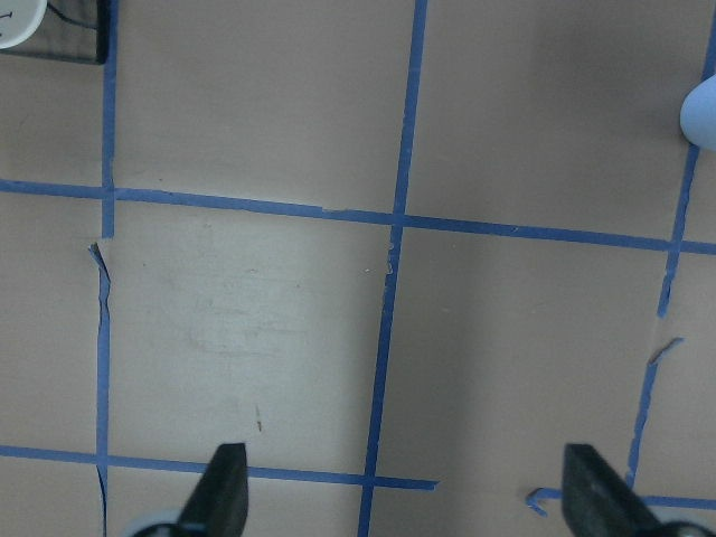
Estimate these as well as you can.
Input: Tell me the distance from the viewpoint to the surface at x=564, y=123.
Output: Estimated at 42.8 centimetres.
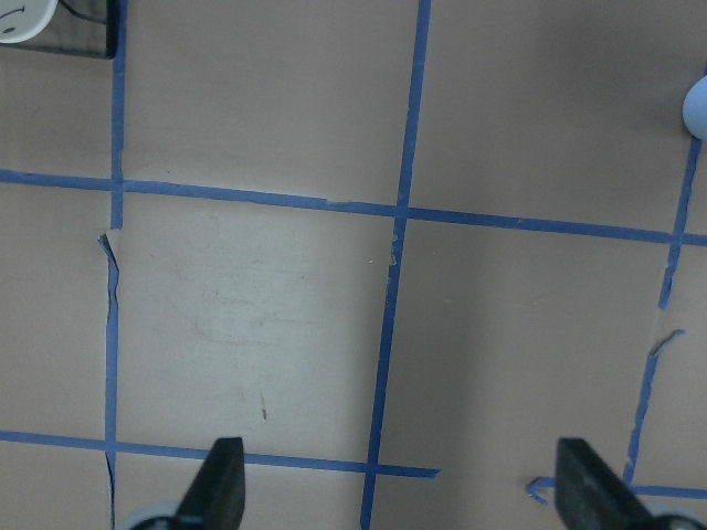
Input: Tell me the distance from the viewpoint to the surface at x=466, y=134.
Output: Estimated at 42.8 centimetres.
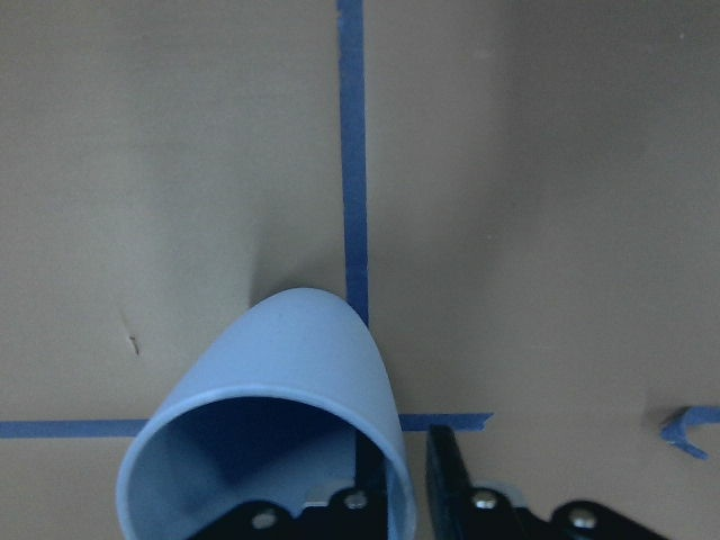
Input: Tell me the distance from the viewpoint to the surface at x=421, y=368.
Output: Estimated at 24.5 centimetres.
